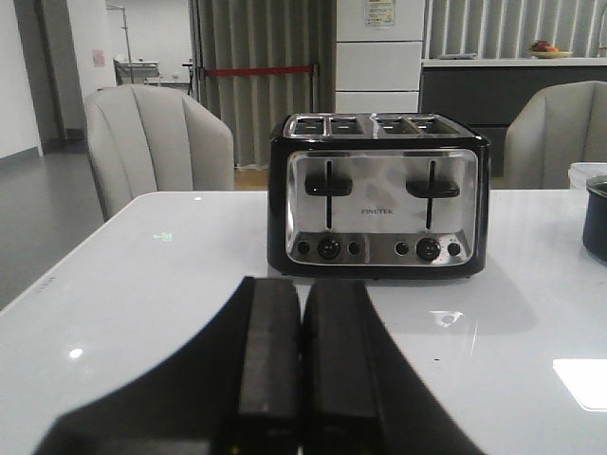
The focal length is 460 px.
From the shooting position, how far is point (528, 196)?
896 mm

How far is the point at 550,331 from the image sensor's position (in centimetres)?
46.8

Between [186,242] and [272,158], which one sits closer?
[272,158]

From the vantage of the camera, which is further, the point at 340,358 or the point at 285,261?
the point at 285,261

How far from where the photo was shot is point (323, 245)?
546 millimetres

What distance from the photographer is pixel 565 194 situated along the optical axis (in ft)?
2.953

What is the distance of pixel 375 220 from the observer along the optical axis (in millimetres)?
541

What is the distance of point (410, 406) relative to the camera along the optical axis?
73 mm

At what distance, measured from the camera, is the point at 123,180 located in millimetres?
1511

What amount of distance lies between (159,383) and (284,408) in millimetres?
19

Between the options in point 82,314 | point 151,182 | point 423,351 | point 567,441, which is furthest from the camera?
point 151,182

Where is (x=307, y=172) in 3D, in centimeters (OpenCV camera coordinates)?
(0.4, -3.9, 52.4)

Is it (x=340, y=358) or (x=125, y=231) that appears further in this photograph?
(x=125, y=231)

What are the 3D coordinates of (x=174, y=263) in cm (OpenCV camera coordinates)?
(-17.4, 7.6, 62.7)

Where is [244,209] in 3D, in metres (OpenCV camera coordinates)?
(-0.108, 0.006, 0.832)

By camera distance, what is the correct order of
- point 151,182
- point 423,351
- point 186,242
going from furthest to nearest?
point 151,182
point 186,242
point 423,351

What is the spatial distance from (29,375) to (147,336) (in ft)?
0.337

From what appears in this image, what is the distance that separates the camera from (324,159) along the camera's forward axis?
519 mm

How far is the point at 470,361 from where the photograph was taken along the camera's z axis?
0.423 m

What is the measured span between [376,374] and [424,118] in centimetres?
64.8

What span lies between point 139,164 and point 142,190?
0.087 m

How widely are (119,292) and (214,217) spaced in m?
0.266

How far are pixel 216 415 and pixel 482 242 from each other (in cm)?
52.7
